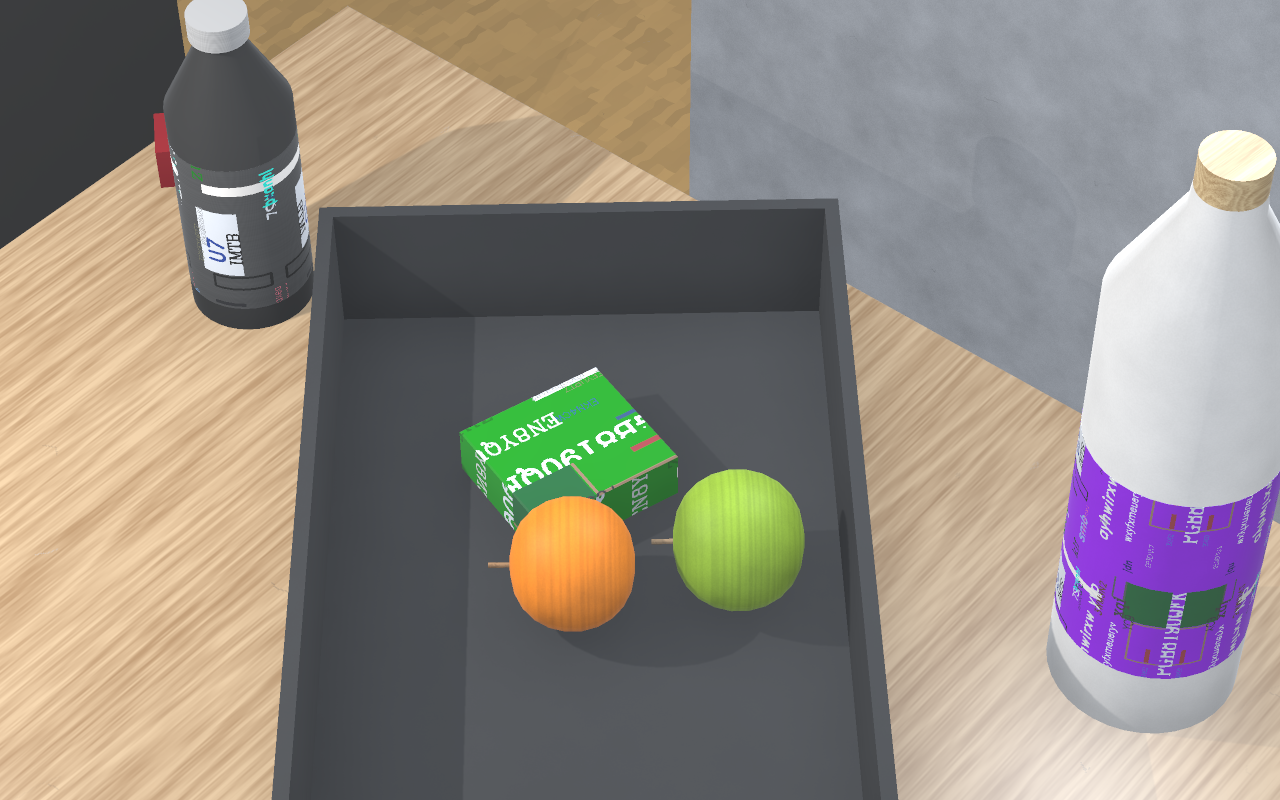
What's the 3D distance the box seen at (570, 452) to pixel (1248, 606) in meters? 0.33 m
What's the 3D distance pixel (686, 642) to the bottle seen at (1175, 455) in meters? 0.27 m
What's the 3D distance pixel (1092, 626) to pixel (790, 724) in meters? 0.14 m
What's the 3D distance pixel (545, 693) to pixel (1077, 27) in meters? 0.66 m
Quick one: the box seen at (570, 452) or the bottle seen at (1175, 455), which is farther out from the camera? The box
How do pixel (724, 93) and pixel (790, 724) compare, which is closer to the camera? Pixel (790, 724)
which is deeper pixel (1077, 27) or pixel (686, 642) Pixel (1077, 27)
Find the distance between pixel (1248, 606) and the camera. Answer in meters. 1.29 m
